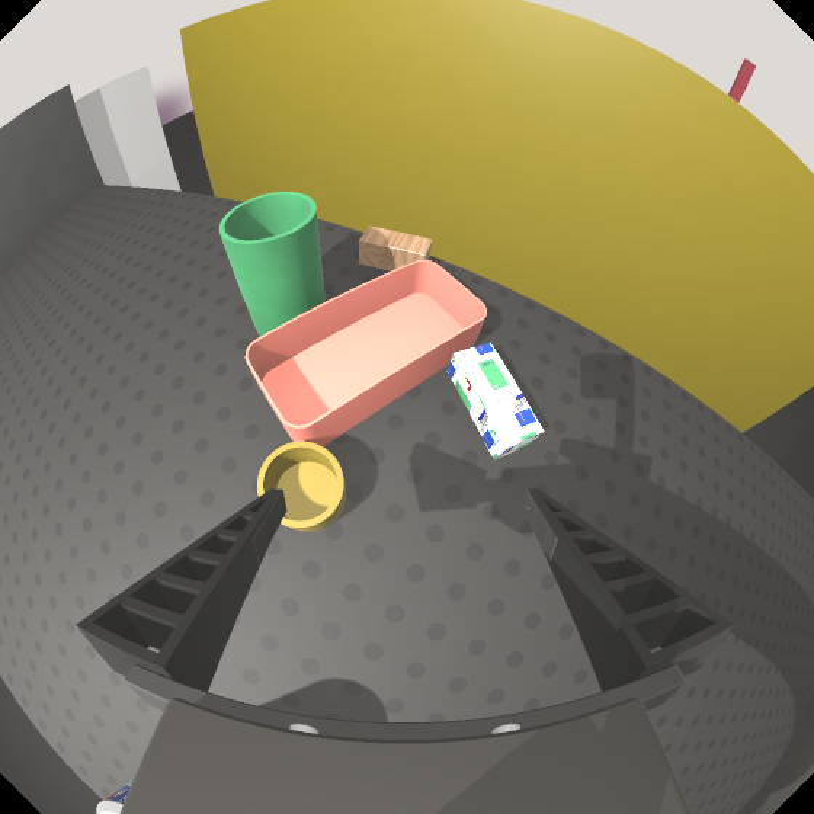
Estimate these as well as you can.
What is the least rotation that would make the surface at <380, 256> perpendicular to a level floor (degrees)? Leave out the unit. 0
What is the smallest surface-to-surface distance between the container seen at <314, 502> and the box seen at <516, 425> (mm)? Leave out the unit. 110
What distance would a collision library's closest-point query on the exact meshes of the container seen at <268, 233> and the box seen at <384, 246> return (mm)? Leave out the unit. 62
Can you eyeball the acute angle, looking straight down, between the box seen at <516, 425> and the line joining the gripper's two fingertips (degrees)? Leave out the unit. 67
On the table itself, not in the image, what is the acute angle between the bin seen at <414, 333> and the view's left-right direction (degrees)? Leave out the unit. 39
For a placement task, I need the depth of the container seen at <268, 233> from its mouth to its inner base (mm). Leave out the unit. 104
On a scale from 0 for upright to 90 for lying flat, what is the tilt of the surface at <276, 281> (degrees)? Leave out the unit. 1
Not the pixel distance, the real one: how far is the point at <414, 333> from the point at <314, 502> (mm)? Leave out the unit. 168
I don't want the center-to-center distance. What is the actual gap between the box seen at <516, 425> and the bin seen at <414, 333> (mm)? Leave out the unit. 4
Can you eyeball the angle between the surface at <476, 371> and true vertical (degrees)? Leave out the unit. 89
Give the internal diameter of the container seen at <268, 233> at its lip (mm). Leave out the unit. 64
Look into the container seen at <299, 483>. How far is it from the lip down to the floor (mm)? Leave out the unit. 28
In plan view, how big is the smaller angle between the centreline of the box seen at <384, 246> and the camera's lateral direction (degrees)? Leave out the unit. 16
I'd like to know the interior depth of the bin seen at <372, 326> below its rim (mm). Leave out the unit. 41
